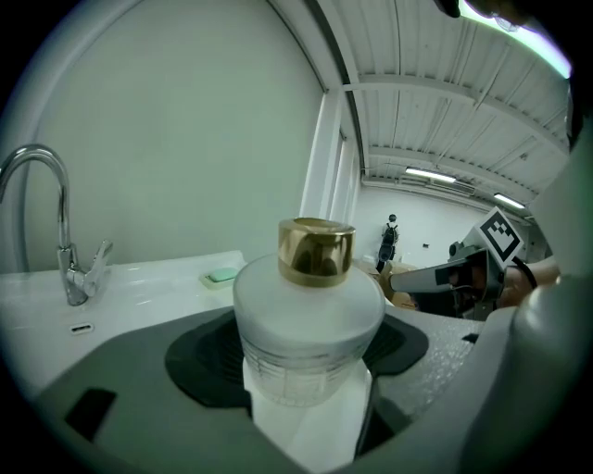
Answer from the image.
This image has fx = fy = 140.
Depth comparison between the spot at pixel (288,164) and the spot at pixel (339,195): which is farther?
The spot at pixel (339,195), I'd say.
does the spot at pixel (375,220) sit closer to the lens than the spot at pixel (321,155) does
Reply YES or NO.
NO
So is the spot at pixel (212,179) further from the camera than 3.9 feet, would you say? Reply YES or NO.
NO
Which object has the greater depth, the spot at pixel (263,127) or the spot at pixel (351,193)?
The spot at pixel (351,193) is farther.
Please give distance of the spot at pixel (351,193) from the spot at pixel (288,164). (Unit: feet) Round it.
The distance is about 8 feet.
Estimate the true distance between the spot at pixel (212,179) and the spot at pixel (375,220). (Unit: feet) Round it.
The distance is about 15 feet.
